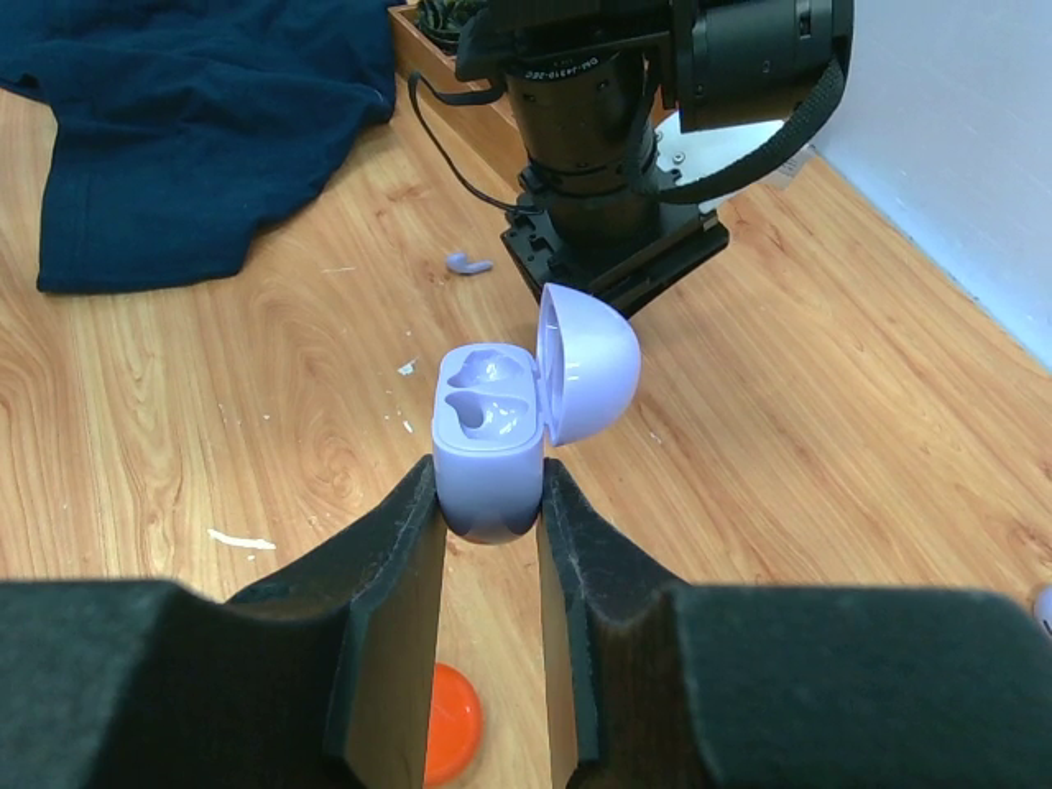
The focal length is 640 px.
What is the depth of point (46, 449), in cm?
32.5
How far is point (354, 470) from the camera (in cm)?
34.9
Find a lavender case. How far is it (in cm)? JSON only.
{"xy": [502, 398], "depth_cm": 11.5}
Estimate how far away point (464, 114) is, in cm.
52.7
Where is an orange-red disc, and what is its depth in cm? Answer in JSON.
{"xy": [454, 732], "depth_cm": 26.7}
